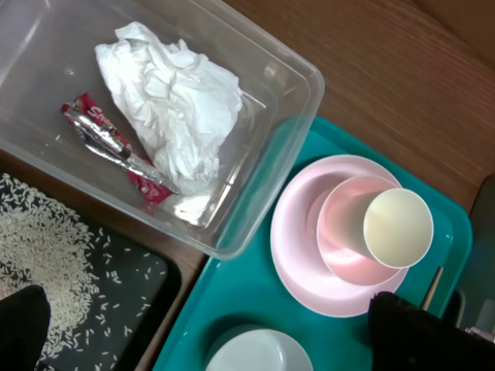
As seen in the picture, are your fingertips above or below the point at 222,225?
below
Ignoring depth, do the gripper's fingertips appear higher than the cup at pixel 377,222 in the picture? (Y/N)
N
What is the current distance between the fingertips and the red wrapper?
25.6 centimeters
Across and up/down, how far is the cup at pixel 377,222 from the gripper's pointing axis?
right 16.2 centimeters and down 10.1 centimeters
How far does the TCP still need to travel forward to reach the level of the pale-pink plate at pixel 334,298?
22.6 centimeters
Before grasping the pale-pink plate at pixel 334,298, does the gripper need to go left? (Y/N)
N
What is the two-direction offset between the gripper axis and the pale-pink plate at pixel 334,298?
right 14.6 centimeters and down 22.0 centimeters
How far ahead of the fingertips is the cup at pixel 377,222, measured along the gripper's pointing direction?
20.6 centimeters
